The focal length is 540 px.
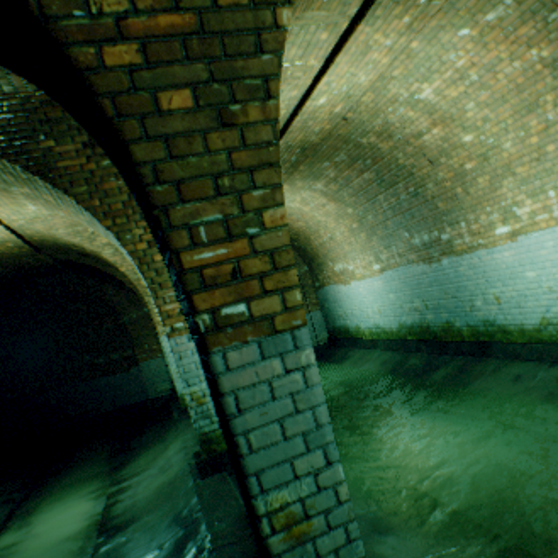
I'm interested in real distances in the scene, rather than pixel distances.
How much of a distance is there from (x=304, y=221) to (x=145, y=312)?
18.1 feet

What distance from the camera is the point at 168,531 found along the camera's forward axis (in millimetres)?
6283

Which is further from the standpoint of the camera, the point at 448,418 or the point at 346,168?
the point at 346,168

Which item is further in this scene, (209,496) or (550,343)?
(550,343)

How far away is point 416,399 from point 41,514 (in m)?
6.57

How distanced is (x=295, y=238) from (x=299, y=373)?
14.3m

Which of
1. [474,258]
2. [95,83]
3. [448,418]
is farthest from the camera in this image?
[474,258]

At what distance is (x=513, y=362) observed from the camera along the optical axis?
8063 mm

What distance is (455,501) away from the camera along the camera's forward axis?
205 inches

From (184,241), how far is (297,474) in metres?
1.14

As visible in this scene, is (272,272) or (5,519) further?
(5,519)

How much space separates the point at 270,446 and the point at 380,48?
4.78 meters

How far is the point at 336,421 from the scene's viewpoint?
32.0ft

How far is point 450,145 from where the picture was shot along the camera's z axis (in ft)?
25.8

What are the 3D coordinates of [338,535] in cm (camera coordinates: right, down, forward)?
(29, 117, 247)

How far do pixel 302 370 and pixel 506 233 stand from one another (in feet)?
20.8

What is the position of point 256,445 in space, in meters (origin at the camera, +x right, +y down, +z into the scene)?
(-0.08, 0.73, 2.42)

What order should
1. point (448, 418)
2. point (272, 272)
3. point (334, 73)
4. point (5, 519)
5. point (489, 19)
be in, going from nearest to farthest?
point (272, 272) < point (489, 19) < point (334, 73) < point (448, 418) < point (5, 519)

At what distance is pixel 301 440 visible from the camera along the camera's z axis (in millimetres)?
2466

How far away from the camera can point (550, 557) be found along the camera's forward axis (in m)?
3.80

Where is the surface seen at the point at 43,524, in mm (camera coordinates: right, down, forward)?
(-3565, 3844, 9257)

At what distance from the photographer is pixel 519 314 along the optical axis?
7.97 metres

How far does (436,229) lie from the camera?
9596 millimetres
